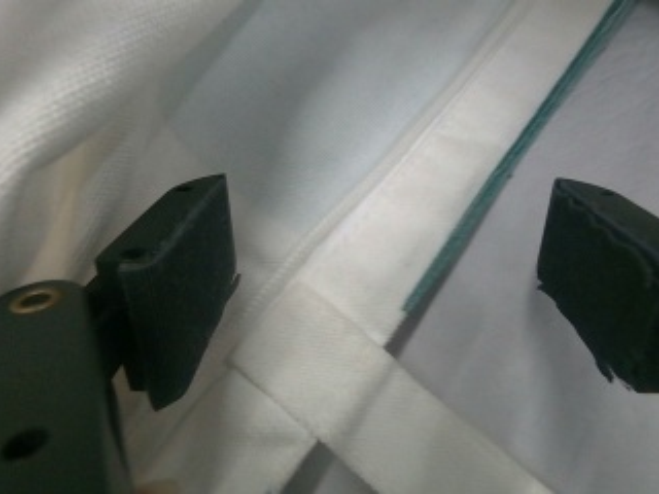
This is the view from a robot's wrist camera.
Q1. Find the depth of point (338,140). Report lengths in cm. Reply in plain English.
A1. Around 12.9 cm.

Q2. 20 cm: is the flat white strap located at (386,402) farther than that from the camera?
A2. no

Q3. How far are point (441,248) and the flat white strap located at (386,402) from each other in cm? Reply in plain English.
A3. Close to 4.3 cm.

Q4. How far is point (147,433) from me, looking through this camera in cm? Reply in plain English.
A4. Depth: 9.5 cm.

Q5. ok so point (441,248) and point (262,414), which one is further away from the camera in this shot
Reply in plain English.
A5. Point (441,248) is further.

Q6. If I'm looking through this camera, how far away is point (174,365) in cm? Reply in plain English.
A6. 7.8 cm.

